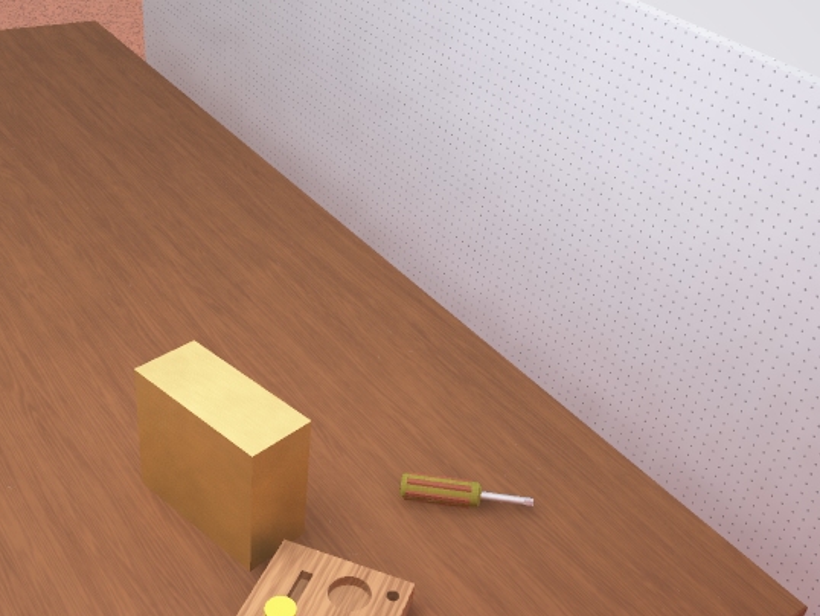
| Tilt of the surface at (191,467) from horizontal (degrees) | 90 deg |
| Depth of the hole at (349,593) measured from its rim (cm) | 1.1 centimetres |
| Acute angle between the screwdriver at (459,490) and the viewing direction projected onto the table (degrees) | 90 deg |
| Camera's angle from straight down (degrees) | 57 deg |
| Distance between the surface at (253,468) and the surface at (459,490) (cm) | 23.4 centimetres |
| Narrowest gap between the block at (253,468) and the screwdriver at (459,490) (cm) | 10.2 centimetres |
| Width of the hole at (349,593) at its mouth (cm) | 3.8 centimetres |
